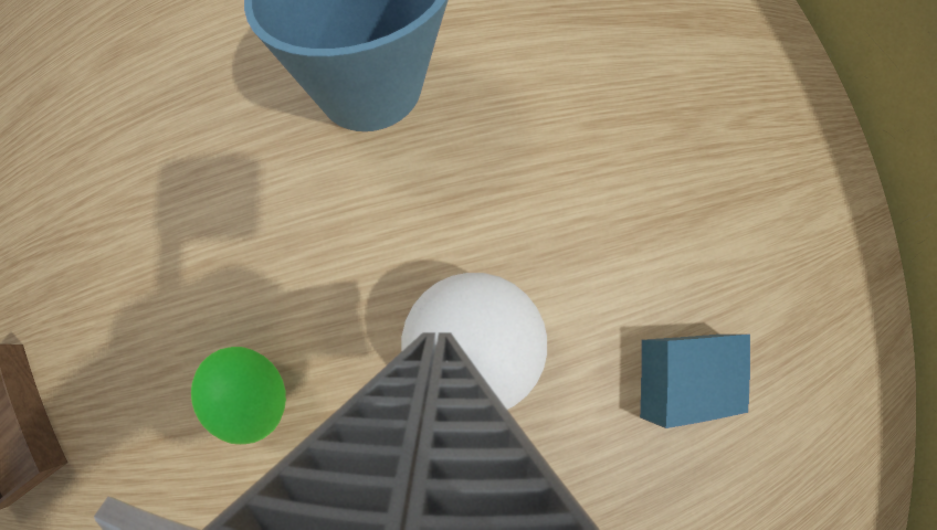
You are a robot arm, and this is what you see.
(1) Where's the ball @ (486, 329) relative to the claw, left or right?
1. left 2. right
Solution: 2
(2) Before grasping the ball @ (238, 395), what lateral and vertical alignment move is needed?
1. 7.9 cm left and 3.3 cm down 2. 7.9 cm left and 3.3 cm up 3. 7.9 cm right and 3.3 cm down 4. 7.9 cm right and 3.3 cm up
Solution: 1
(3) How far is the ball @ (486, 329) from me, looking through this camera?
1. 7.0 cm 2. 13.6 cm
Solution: 2
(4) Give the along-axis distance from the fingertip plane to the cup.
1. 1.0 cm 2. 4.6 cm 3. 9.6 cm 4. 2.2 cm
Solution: 2
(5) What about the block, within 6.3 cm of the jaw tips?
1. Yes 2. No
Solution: 2
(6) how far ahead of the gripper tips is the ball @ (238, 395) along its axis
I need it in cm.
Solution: 0.9 cm
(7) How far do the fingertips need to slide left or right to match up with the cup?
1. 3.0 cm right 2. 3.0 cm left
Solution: 2
